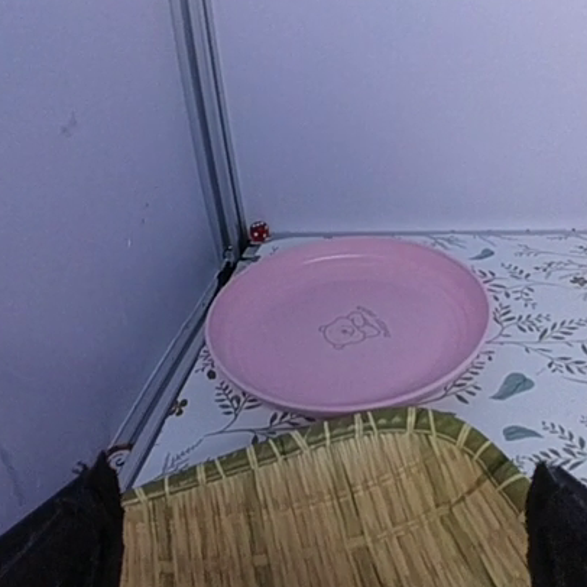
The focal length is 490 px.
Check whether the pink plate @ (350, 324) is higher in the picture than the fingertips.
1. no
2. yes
2
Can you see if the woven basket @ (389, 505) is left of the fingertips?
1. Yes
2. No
2
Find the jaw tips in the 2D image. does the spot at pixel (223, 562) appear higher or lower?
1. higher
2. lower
2
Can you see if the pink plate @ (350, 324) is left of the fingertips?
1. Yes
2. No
2
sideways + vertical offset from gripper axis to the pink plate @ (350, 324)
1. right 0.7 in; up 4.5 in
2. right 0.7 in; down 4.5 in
2
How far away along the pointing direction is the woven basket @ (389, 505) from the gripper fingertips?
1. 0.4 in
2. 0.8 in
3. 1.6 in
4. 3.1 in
4
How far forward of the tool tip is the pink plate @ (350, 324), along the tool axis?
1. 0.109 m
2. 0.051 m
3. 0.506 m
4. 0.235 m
4
